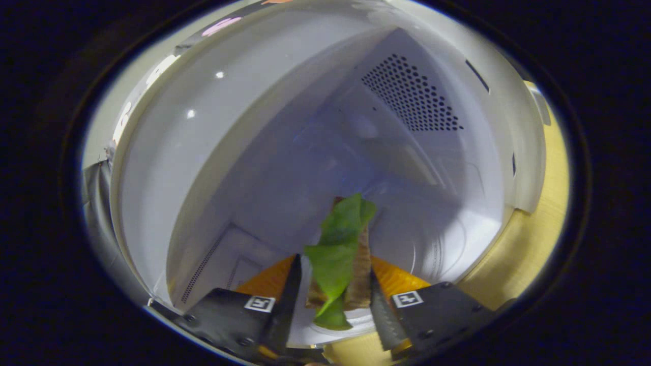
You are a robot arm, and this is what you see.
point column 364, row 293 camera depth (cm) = 8
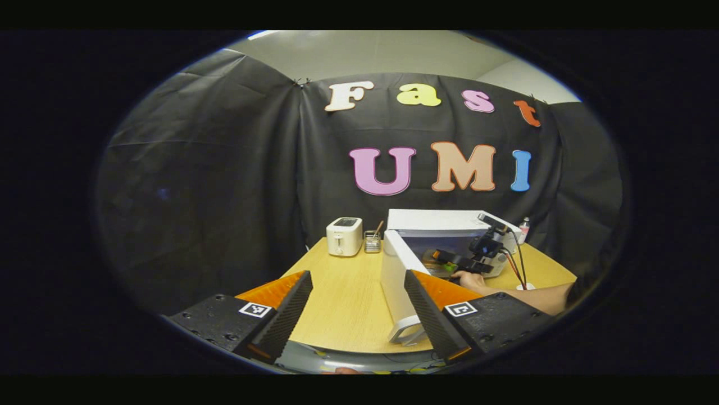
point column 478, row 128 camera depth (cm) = 71
